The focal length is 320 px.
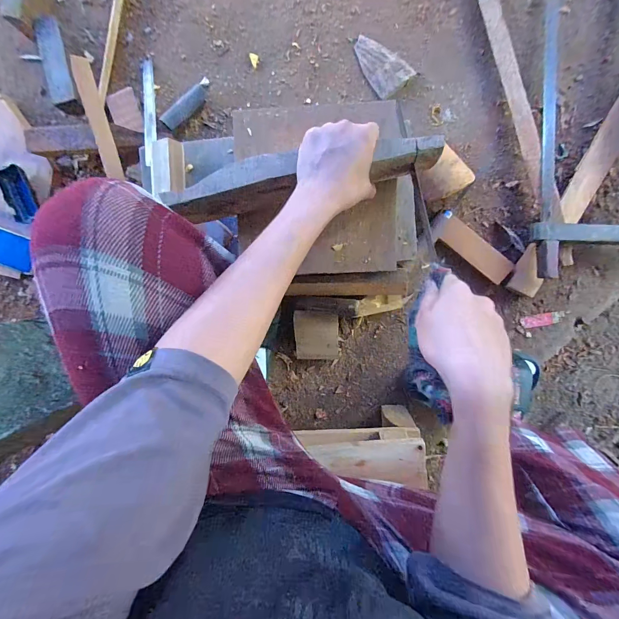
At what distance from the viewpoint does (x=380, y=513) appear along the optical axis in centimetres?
40.0

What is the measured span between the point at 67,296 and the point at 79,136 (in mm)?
547

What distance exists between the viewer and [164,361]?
0.228 meters

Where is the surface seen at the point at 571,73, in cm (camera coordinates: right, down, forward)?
(53.0, -47.7, 65.0)

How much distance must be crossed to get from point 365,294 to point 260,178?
0.327 meters

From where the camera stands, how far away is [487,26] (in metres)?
0.605

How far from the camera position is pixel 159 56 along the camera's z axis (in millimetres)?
661

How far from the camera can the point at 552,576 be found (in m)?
0.331

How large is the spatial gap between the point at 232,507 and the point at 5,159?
2.584 feet

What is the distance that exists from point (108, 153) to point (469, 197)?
2.288 feet

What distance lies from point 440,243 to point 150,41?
720 mm

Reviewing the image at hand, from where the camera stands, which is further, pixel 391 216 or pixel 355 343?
pixel 355 343

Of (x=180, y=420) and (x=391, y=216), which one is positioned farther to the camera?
(x=391, y=216)

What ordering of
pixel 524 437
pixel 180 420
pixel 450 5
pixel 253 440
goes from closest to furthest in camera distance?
pixel 180 420
pixel 253 440
pixel 524 437
pixel 450 5

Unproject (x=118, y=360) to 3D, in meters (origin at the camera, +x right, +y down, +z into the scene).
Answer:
(-0.155, 0.042, 0.261)

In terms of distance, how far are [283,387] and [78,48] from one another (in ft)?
2.687

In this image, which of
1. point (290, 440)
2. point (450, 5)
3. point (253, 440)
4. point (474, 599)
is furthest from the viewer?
point (450, 5)

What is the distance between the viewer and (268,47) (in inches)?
25.48

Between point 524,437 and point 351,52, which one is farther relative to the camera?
point 351,52

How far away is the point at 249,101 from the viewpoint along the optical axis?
657mm

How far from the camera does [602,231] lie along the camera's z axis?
23.30 inches

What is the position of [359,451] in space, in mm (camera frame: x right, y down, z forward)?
(81, 231, 521)

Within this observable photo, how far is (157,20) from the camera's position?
2.149 ft
